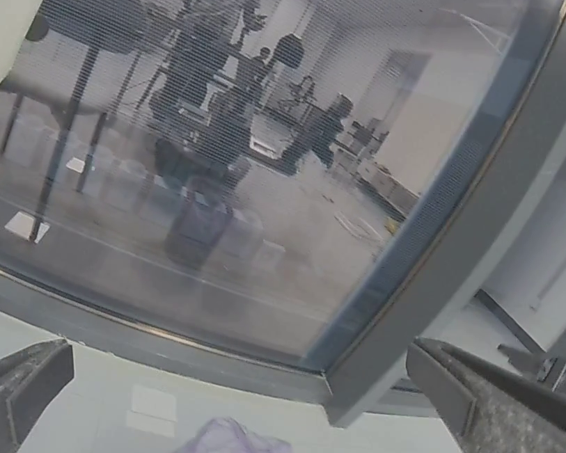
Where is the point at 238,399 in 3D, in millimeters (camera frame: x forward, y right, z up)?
(957, -111, -476)

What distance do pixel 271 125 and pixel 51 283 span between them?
669 millimetres

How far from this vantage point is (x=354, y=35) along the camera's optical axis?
678mm

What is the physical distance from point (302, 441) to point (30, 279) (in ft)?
2.734

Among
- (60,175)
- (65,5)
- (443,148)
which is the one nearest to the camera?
(65,5)

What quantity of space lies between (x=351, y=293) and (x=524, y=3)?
0.874m

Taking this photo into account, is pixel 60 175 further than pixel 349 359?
No

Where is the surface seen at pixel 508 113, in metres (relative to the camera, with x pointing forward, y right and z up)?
(0.819, 0.575, 0.262)

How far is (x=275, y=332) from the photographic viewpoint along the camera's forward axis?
103.1cm

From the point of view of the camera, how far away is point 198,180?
751mm

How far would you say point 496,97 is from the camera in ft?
2.615

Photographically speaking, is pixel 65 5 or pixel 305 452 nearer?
pixel 65 5

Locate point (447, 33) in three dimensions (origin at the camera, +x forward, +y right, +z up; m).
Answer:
(0.717, 0.383, 0.416)

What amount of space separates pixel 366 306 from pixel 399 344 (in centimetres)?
15.2

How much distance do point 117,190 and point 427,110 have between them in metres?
0.723

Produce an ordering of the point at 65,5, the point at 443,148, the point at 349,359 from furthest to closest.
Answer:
1. the point at 349,359
2. the point at 443,148
3. the point at 65,5

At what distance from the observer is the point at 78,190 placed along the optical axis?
2.297 feet

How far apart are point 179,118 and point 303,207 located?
0.345 metres

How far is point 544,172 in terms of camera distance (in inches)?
28.46

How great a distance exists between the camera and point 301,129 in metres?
0.748

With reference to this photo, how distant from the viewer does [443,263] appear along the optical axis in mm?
892

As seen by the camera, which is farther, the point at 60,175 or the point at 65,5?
the point at 60,175

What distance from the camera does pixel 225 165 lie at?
748mm
